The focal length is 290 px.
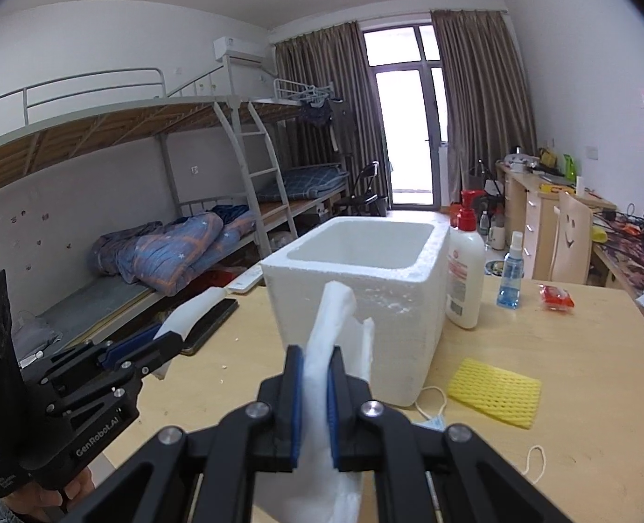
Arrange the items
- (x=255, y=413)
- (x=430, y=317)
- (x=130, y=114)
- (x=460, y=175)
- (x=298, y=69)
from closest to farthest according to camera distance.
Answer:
(x=255, y=413), (x=430, y=317), (x=130, y=114), (x=460, y=175), (x=298, y=69)

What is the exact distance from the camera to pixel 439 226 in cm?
33.1

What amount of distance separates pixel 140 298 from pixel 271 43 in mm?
4015

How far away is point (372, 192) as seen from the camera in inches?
130.19

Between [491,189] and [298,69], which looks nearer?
[491,189]

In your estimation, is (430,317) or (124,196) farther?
(124,196)

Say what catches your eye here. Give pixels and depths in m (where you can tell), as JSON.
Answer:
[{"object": "yellow foam net", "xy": [494, 392]}, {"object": "lotion bottle", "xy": [465, 280], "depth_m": 0.354}, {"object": "blue spray bottle", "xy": [511, 280], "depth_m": 0.391}, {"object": "folded white foam sheet", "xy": [333, 327], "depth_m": 0.130}, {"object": "face mask", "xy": [434, 422]}, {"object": "red packet", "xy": [556, 296], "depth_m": 0.363}]

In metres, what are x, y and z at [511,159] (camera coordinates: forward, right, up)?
(2.197, 1.831, 1.013)

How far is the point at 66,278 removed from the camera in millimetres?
1512

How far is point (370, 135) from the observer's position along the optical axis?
3.43 m

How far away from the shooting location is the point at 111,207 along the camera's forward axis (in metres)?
1.86

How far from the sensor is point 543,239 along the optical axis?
4.170 feet

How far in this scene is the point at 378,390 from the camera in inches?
11.15

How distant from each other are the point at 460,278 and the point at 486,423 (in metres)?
0.20

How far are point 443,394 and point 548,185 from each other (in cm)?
161.7

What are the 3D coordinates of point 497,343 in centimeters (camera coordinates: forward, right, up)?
(34.0, 25.1, -11.1)

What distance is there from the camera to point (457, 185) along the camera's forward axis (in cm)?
317.0

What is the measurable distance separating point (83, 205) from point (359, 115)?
10.642ft
